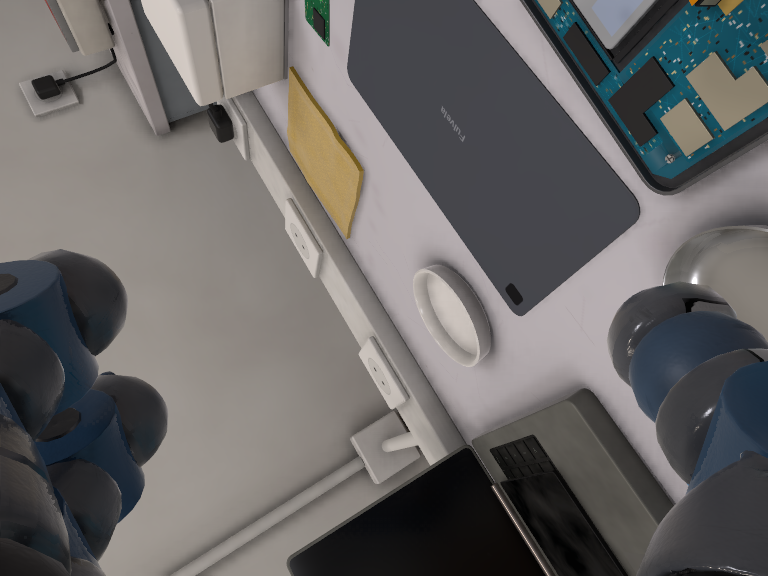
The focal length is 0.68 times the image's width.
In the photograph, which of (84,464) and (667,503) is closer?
(84,464)

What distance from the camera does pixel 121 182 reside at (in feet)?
3.33

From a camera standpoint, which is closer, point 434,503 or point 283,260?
point 434,503

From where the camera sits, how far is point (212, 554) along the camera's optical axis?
0.82 metres

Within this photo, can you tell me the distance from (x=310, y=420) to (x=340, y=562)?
439mm

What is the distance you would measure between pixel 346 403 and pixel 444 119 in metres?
0.70

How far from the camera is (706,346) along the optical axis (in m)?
0.09

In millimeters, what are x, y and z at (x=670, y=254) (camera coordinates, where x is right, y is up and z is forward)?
(128, 15, 238)

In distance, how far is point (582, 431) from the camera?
1.099ft

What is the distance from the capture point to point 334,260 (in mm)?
633

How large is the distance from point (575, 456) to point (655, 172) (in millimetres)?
211

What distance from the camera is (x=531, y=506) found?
0.45 m

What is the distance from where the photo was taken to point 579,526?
389 millimetres

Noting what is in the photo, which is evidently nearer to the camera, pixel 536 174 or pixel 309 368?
pixel 536 174

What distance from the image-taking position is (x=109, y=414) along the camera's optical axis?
0.341 feet

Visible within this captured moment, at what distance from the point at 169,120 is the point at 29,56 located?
1.040ft

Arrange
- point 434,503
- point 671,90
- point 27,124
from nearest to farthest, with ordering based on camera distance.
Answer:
1. point 671,90
2. point 434,503
3. point 27,124

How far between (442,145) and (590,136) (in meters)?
0.13

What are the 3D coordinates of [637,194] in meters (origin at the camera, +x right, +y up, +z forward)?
(0.114, 0.042, 0.239)

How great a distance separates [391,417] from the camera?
3.037 ft

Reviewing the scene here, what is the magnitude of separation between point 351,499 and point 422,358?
43.0 centimetres

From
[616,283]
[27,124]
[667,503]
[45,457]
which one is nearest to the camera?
[45,457]

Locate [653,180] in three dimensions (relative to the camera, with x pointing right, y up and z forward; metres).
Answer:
(0.113, 0.045, 0.224)
